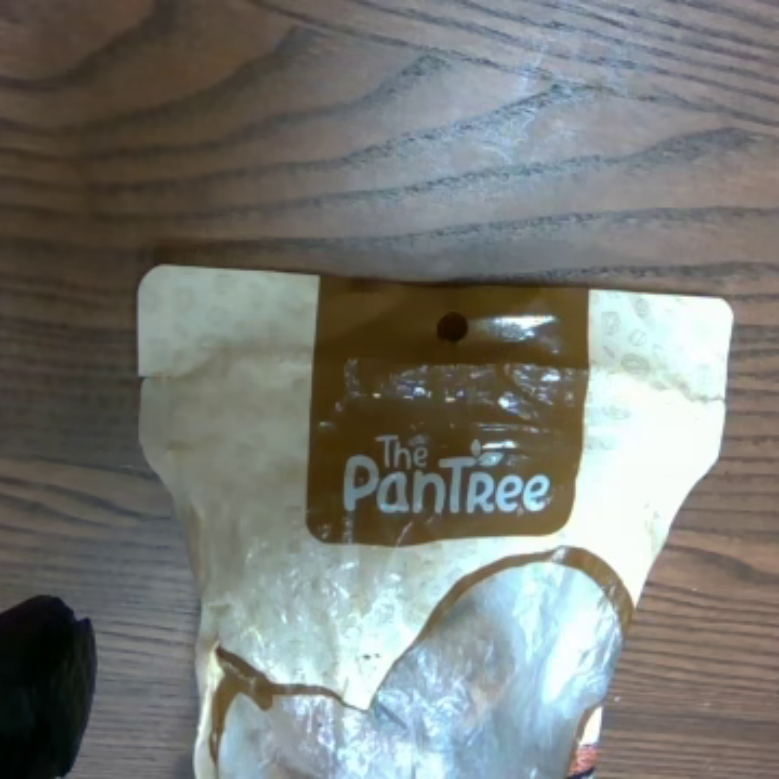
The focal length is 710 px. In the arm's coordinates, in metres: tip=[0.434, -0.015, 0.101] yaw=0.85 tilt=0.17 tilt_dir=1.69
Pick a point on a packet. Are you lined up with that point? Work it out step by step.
Packet: at (429, 446)
Where the gripper would land: (373, 424)
Offset right in the image ≈ 0.013 m
Offset up in the image ≈ -0.006 m
Image right, in the arm's axes = (cos(yaw), sin(yaw)) = (cos(0.85), sin(0.85)) = (0.660, 0.751)
Image up, in the arm's axes = (-sin(yaw), cos(yaw)) = (-0.751, 0.660)
Move = offset right × image right + offset up × image up = 0.013 × (0.660, 0.751) + (-0.006) × (-0.751, 0.660) = (0.013, 0.006) m
Target = tip + move = (0.434, -0.015) + (0.013, 0.006) = (0.447, -0.009) m
Distance to move = √(0.013² + 0.006²) = 0.014 m
Lined up (within 0.02 m)? 0.014 < 0.02, so yes
